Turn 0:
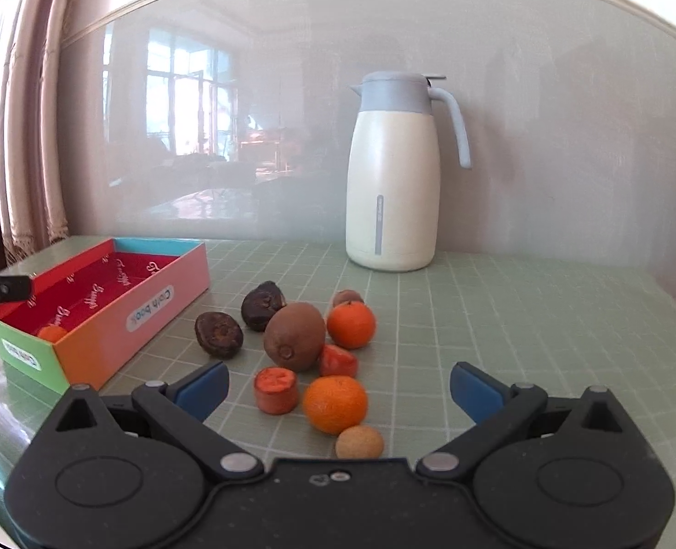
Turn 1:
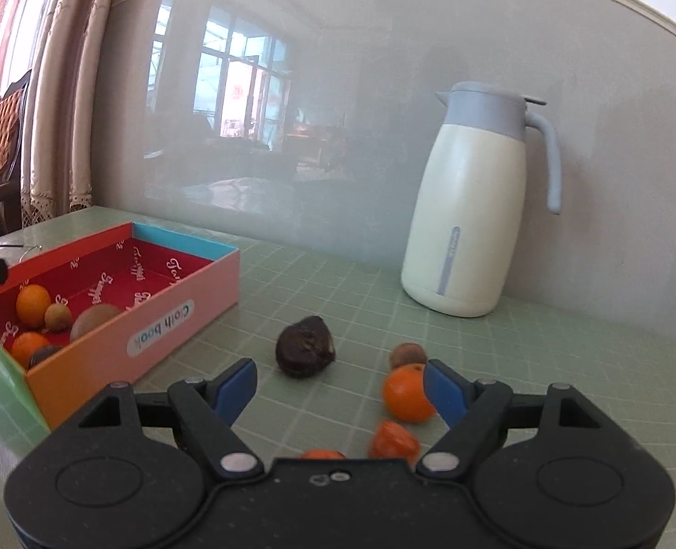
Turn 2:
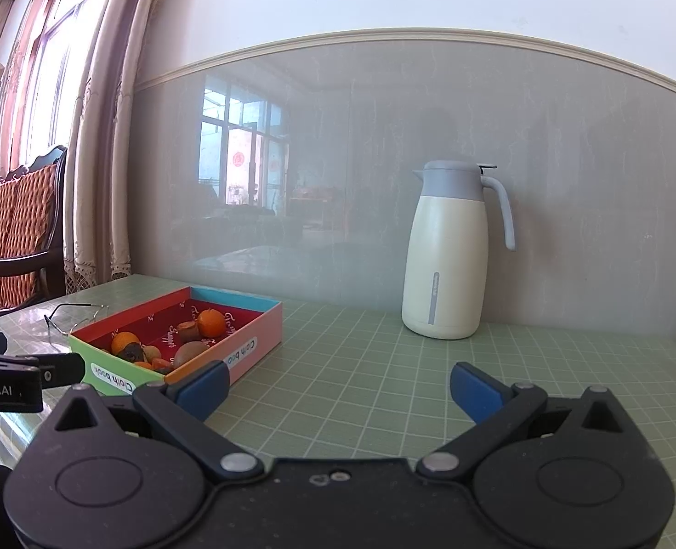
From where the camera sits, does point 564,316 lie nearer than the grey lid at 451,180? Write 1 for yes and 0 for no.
0

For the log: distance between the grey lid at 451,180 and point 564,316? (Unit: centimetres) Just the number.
34.1

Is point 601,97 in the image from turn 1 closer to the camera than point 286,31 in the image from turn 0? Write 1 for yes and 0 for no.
1

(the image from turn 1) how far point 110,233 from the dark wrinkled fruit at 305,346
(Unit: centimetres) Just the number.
26.7

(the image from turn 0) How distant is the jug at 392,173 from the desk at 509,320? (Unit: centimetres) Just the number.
22.0

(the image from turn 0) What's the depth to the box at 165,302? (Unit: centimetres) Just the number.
30.8

